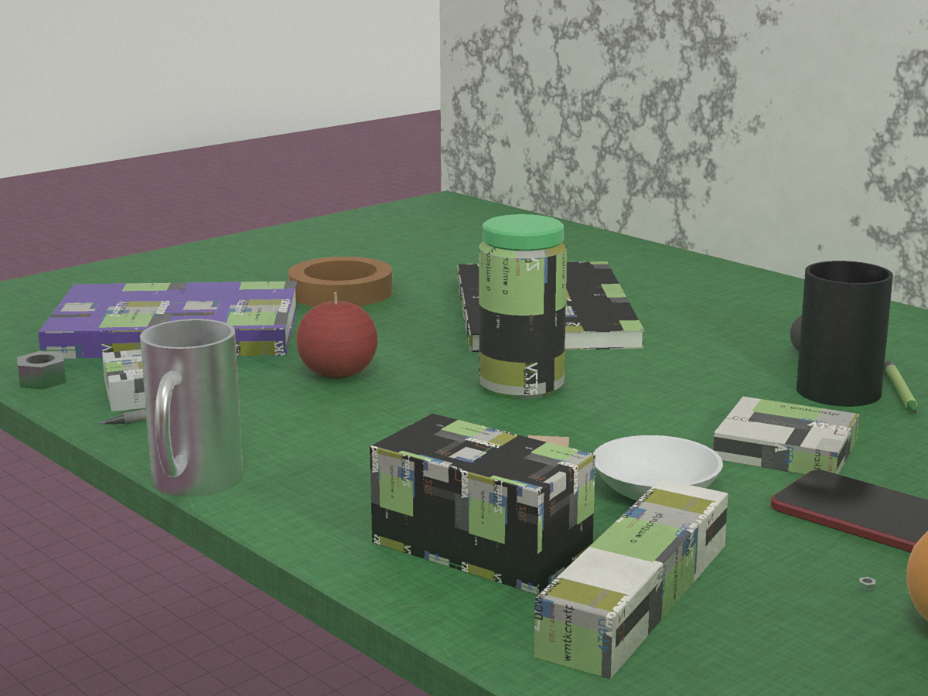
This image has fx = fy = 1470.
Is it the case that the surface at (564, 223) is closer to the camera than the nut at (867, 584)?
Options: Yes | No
No
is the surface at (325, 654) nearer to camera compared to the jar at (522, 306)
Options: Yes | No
No
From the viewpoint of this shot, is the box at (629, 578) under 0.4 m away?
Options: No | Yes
No
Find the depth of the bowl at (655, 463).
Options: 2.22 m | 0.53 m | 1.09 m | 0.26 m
1.09 m
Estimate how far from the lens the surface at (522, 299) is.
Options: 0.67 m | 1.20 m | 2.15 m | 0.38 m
1.20 m
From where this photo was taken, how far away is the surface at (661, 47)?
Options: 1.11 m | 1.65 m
1.65 m
